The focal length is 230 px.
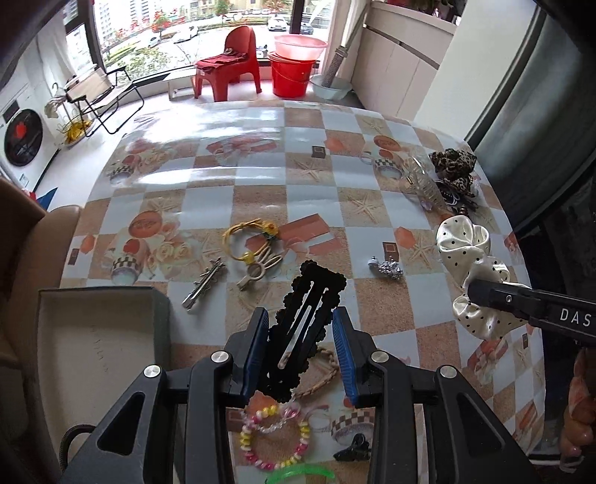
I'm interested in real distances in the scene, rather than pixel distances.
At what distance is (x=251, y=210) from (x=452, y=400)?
0.848 feet

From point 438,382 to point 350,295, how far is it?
175 mm

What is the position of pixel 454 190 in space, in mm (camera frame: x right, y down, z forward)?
(253, -106, 306)

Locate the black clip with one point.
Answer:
[303,328]

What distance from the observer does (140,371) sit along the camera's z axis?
0.543 feet

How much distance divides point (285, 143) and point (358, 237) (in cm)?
18.2

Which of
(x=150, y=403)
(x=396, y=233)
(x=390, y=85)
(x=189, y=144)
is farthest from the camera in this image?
(x=390, y=85)

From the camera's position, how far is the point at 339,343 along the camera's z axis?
0.317 ft

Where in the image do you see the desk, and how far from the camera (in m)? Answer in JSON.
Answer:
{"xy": [372, 308], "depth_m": 0.229}

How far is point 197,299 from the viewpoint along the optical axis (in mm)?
213

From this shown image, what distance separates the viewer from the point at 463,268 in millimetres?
149

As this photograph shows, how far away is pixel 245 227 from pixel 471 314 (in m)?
0.24

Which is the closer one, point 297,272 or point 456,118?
point 297,272

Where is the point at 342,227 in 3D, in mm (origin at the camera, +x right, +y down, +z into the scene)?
(49, -32, 268)

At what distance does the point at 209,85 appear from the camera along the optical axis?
142.6 centimetres

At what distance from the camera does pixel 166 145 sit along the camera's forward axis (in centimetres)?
29.7

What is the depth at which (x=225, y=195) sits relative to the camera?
26.9 cm

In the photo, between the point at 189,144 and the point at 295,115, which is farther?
the point at 295,115

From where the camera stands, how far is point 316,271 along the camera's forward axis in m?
0.13

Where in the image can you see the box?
[100, 334]
